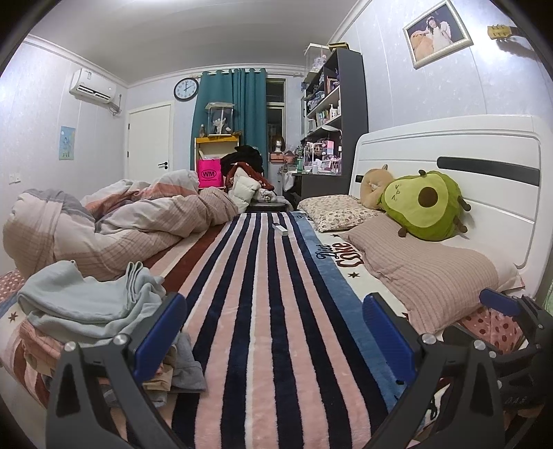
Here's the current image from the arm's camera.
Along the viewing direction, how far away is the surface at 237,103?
104.8 in.

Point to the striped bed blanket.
277,311

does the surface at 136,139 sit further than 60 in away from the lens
Yes.

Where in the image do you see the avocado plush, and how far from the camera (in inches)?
425,204, 25.3 in

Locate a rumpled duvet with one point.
114,225

